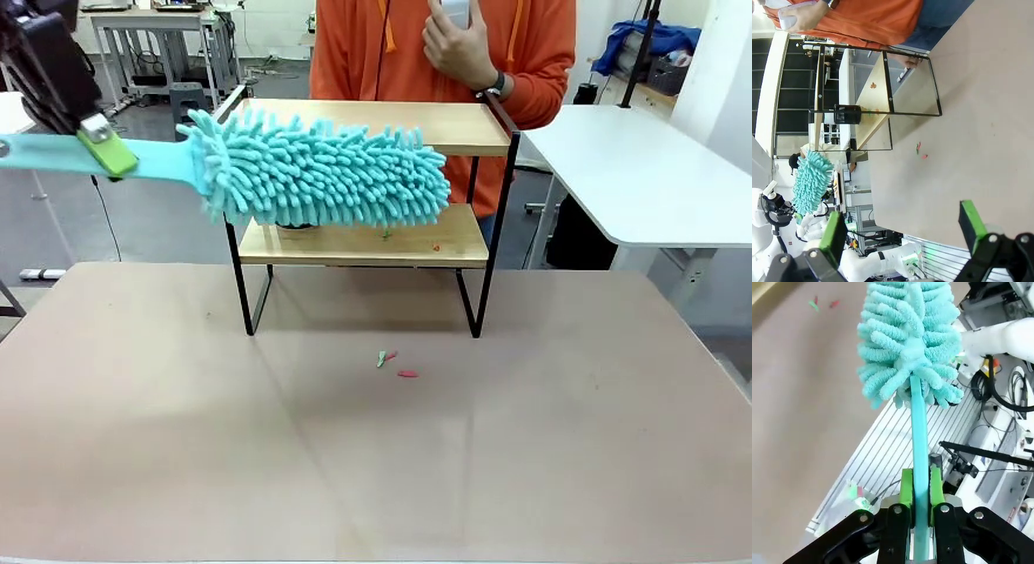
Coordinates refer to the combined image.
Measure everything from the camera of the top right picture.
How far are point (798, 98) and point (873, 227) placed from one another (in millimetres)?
5223

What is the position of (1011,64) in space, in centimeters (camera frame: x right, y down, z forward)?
(23.6, -15.4, 35.9)

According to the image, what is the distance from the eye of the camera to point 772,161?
18.636 feet

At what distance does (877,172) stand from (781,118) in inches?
235.20

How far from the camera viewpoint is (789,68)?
618.2cm

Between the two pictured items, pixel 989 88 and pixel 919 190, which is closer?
pixel 989 88

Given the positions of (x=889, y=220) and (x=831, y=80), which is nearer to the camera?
(x=889, y=220)

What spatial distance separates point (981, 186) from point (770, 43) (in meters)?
7.743

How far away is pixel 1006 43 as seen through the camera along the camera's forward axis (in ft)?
1.187

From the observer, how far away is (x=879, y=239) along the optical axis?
109.20 inches

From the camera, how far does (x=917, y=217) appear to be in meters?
0.726

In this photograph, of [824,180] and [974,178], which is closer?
[974,178]

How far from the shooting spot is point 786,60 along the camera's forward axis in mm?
6160

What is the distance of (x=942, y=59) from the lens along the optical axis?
0.578 m

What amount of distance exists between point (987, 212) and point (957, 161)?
159mm

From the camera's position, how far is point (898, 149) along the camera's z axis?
2.886 feet

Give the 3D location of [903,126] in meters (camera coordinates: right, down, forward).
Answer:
(0.041, -0.057, 0.837)
